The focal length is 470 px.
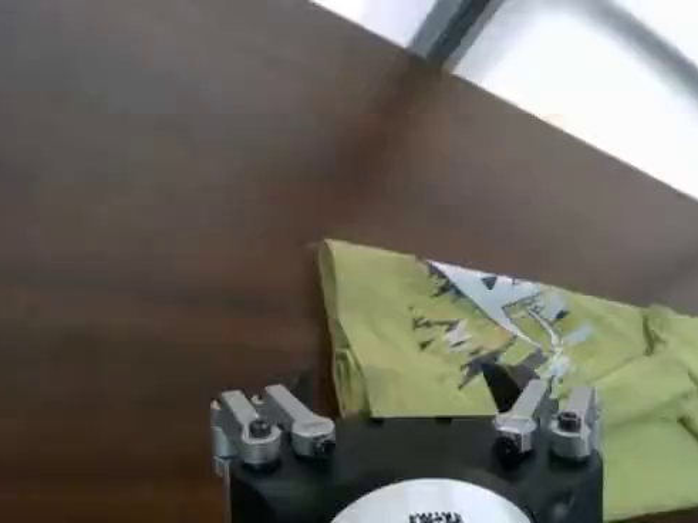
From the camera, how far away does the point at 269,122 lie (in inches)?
14.44

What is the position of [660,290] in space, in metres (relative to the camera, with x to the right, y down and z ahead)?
(0.371, 0.035, 0.533)

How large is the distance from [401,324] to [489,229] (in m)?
0.170

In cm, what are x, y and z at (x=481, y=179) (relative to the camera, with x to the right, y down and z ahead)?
(13.6, -8.4, 47.3)

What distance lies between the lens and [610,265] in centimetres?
50.7

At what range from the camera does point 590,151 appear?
0.673 meters

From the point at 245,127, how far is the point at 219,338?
17.2cm

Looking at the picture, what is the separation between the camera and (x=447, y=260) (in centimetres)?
37.4

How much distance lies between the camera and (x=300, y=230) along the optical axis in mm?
318

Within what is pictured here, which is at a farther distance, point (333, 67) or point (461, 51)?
point (461, 51)

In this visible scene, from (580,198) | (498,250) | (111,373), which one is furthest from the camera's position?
(580,198)

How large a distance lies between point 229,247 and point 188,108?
117 mm

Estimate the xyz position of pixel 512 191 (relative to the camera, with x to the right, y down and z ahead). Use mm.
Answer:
(176, -75, 492)

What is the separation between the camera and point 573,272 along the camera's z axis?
0.458m

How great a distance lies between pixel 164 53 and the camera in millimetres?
355

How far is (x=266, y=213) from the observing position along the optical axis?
0.314 m

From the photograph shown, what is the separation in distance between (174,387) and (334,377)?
0.280 ft

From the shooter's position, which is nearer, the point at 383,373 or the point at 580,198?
the point at 383,373

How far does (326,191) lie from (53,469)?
23.4cm

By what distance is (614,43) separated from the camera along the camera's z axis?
2.595ft

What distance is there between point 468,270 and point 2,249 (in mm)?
289

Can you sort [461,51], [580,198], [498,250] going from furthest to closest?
[461,51] > [580,198] > [498,250]

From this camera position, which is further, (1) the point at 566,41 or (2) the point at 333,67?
(1) the point at 566,41
